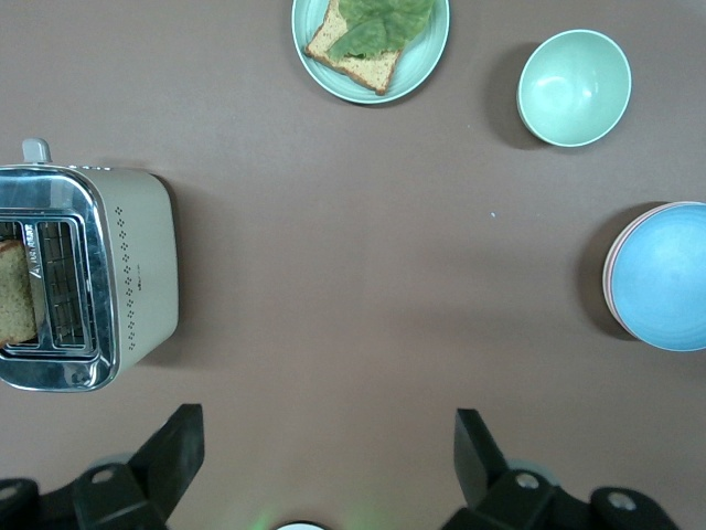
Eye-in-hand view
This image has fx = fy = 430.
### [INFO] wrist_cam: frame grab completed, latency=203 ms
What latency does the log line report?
203 ms

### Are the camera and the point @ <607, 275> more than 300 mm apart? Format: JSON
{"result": true}

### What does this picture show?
It shows a tabletop seen from above with a toaster, a plate of bread topped with green leaves, an empty bowl and a stack of dishes, with black gripper parts at the bottom.

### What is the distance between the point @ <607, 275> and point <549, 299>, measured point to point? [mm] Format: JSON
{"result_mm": 80}

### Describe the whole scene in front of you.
You are looking down at a grey-brown tabletop, with a cream and chrome toaster holding a slice of bread on the left and a plate with bread and green leaves at the top. An empty pale green bowl sits at the upper right, with a stack of round dishes, blue on top, below it. Two dark gripper parts reach in from the bottom edge.

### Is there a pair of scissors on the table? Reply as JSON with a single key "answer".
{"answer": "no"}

